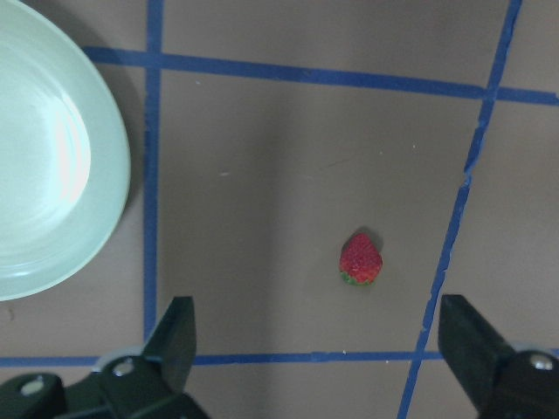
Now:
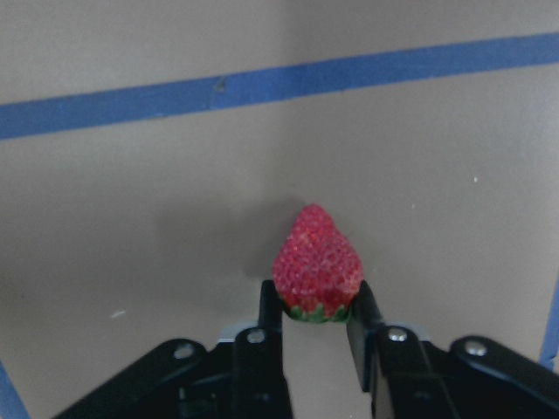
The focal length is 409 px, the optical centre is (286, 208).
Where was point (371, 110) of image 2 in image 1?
[372, 100]
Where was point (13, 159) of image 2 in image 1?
[207, 84]
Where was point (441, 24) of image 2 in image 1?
[410, 68]
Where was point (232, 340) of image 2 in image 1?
on the gripper
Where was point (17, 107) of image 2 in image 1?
[218, 61]
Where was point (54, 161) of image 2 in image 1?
[224, 89]
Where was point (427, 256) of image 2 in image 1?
[386, 185]
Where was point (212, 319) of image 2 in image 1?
[270, 192]
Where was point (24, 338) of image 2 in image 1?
[175, 178]
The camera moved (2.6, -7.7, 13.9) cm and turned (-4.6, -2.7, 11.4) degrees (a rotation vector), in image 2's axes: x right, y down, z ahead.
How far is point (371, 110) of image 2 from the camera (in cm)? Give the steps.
In image 1: (372, 100)
Lens distortion: small
With the camera's turn undone = (372, 100) rotated by (4.6, 2.7, -11.4) degrees = (367, 45)
Disparity in y = 45 − 110 = -65 px
Pixels from centre = 45 − 208 = -163 px
Depth = (focal length × move down − pixels from centre × move ahead) ÷ disparity = (409 × (-7.7) − (-163) × 13.9) ÷ (-65) = (-3149.3 − (-2265.7)) ÷ (-65) = -883.6 ÷ (-65) = 13.6 cm
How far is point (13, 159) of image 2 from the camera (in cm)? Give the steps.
In image 1: (207, 84)
Lens distortion: small
With the camera's turn undone = (207, 84) rotated by (4.6, 2.7, -11.4) degrees = (198, 65)
Disparity in x = 198 − 13 = 185 px
Pixels from centre = 198 − 286 = -88 px
Depth = (focal length × move right − pixels from centre × move ahead) ÷ disparity = (409 × 2.6 − (-88) × 13.9) ÷ 185 = (1063.4 − (-1223.2)) ÷ 185 = 2286.6 ÷ 185 = 12.4 cm
